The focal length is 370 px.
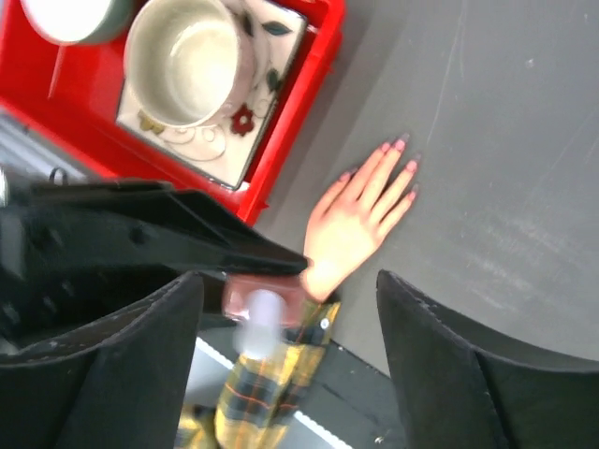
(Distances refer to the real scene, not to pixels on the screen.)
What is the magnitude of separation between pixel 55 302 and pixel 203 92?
354 mm

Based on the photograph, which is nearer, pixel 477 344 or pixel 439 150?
pixel 477 344

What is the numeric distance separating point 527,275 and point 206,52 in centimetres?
43.9

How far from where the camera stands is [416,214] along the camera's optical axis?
412mm

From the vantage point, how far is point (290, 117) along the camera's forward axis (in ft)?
1.198

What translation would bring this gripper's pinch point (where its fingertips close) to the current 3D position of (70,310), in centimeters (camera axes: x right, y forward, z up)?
(-9.5, 0.8, -1.6)

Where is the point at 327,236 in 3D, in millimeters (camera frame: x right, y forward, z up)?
(31, 413, -10)

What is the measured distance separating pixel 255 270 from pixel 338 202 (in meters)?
0.256

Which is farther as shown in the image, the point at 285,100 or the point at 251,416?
the point at 251,416

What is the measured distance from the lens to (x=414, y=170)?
1.309 ft

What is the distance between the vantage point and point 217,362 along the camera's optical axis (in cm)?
53.4

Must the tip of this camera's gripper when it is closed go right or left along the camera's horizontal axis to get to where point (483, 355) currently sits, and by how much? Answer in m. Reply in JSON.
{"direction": "right", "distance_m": 0.039}

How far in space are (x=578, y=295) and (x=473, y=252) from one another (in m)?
0.108

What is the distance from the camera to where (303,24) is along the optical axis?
1.274 feet

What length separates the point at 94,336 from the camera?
8.1cm

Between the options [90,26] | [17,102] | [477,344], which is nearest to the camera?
[477,344]

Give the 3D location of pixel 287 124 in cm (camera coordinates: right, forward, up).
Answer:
(-1.2, 36.7, 10.3)

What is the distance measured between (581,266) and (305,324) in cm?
29.1

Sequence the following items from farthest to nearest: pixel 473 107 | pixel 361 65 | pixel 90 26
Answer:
pixel 90 26 → pixel 361 65 → pixel 473 107

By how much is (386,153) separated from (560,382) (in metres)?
0.372

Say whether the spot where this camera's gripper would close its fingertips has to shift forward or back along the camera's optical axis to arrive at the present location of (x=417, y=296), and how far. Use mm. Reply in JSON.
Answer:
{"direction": "back", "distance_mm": 37}

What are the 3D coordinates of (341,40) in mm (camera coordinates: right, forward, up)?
(46, 397, 204)

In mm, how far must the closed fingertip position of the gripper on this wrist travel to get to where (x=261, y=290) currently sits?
19

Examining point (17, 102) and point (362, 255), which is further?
point (17, 102)

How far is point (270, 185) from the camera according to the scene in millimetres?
439

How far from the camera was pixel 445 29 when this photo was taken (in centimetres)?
37.6

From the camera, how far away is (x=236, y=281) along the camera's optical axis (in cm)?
16.4
